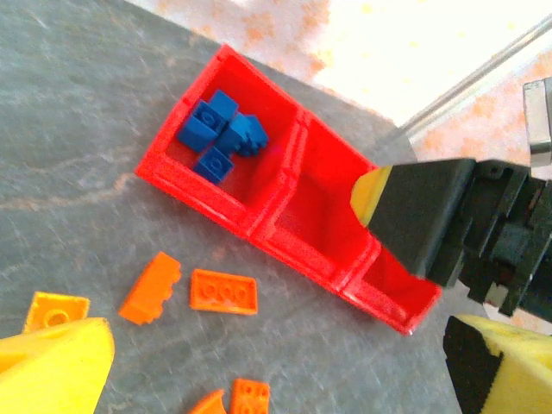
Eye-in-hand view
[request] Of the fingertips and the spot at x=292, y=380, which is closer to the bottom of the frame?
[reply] The spot at x=292, y=380
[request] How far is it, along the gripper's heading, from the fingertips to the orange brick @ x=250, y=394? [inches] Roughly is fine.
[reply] 4 in
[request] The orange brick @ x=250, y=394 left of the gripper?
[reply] Yes
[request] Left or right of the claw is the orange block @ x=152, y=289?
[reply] Left
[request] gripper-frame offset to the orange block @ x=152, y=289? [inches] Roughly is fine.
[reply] 4 in left, 4 in down, 5 in forward
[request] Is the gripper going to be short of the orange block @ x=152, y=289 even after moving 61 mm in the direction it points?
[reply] Yes
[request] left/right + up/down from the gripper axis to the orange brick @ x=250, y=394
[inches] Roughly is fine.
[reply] 1 in left, 7 in down
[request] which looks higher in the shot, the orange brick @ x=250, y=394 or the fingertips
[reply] The fingertips
